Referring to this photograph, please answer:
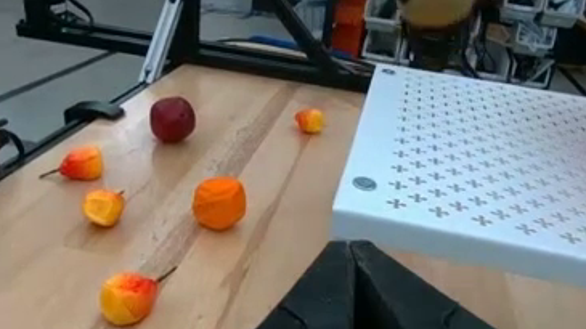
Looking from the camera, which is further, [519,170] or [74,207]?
[74,207]

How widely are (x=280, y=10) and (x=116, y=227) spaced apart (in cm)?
44.9

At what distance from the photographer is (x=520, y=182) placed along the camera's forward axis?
224 millimetres

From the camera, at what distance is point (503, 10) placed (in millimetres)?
2294

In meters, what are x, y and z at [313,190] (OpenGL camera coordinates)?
(0.020, -0.024, -0.484)

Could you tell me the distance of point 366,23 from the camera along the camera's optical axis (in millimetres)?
2765

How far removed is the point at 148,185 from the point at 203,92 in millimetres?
261

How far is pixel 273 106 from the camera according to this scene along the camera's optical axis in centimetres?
67.2

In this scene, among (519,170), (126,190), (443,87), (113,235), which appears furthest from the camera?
(126,190)

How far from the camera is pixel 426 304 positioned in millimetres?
74

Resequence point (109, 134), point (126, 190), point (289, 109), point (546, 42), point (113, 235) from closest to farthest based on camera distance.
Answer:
1. point (113, 235)
2. point (126, 190)
3. point (109, 134)
4. point (289, 109)
5. point (546, 42)

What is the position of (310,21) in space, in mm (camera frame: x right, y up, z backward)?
(105, 847, -3089)

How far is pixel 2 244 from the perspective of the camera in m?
0.363

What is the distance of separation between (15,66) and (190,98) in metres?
2.940

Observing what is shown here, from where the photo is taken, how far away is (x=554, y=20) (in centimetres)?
220.2

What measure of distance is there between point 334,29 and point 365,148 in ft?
9.644

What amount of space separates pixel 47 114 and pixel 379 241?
2.719 meters

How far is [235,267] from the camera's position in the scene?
0.368 meters

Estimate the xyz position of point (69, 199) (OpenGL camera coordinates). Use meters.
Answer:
(-0.184, -0.029, -0.426)

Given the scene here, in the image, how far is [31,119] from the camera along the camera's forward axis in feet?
8.277

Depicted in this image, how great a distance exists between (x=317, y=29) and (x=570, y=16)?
54.22 inches

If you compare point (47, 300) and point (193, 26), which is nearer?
point (47, 300)

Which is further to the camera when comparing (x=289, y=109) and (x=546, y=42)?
(x=546, y=42)
